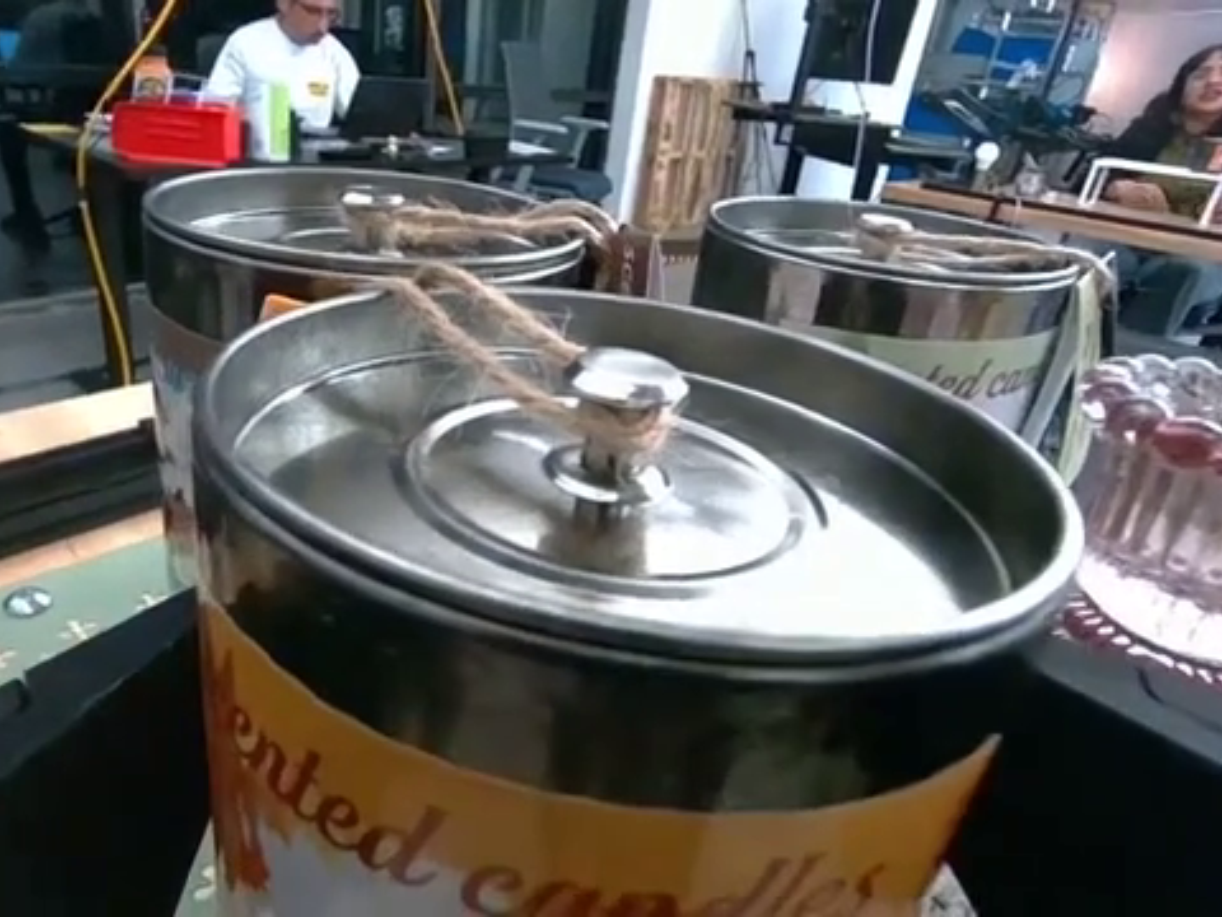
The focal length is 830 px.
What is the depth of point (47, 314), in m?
3.16
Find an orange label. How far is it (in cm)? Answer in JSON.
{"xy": [362, 829], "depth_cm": 6.0}
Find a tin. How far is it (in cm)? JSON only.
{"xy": [579, 691], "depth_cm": 5.0}
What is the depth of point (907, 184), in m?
2.62
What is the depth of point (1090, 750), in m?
0.07
